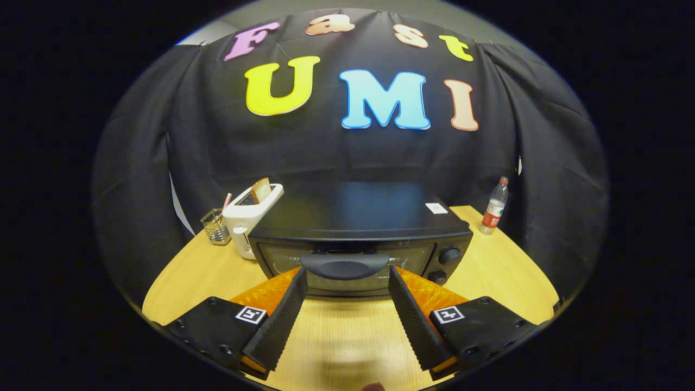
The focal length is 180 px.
[request] Would you say the closed toaster oven at (361, 239) is behind the spot at pixel (233, 206), depth-wise, from the camera's view? Write 1 for yes and 0 for no.
[reply] 0
[request] I'm checking: the spot at pixel (221, 163) further than 120 centimetres from the camera? Write 1 for yes and 0 for no.
[reply] 0
[request] Find the distance between the spot at pixel (286, 166) and the camera. (Unit: centimetres)
[reply] 69.4 centimetres
[request] Can you estimate how far the spot at pixel (374, 69) is from the closed toaster oven at (361, 239), in centimetres?
[reply] 77.4 centimetres
[request] Depth-wise, how much farther is the spot at pixel (467, 146) than the spot at pixel (374, 69), in centimetres?
[reply] 13.5 centimetres
[request] Compute the depth of the spot at pixel (296, 134) in camera coordinates. (Unit: centimetres)
[reply] 64.5 centimetres
[request] How far from the camera would you say the spot at pixel (311, 119) is, in centimetres?
[reply] 62.5 centimetres
